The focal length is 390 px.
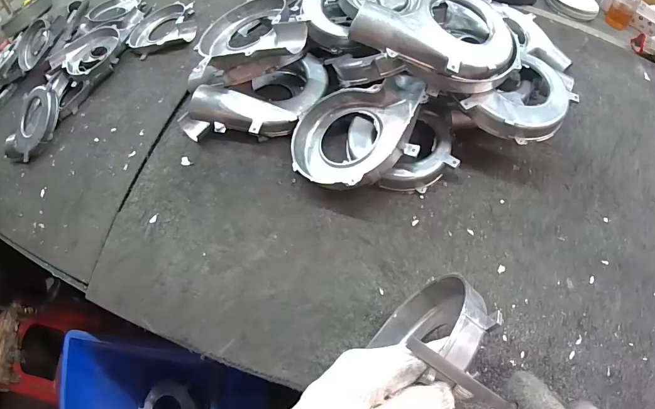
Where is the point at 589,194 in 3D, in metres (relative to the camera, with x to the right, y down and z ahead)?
(0.360, -0.028, 0.454)

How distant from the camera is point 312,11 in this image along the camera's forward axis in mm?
528

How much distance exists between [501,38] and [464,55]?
0.084 metres

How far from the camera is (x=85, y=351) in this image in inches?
26.12

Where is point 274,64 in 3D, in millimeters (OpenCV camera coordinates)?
(-84, -203, 535)

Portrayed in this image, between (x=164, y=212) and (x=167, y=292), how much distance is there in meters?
0.123

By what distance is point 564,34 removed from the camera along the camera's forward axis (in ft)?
2.054

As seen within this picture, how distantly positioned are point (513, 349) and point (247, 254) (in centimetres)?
33.8

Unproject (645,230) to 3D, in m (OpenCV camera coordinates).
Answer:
(0.446, 0.018, 0.416)

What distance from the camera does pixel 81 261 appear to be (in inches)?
20.48

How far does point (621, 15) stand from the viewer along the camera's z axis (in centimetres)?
63.4

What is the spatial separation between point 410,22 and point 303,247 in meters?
0.289

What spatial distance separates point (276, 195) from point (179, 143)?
212 mm

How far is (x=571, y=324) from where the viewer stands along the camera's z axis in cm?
37.7

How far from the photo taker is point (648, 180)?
0.452 metres

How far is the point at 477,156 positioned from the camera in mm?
504

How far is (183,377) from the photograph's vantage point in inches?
31.05
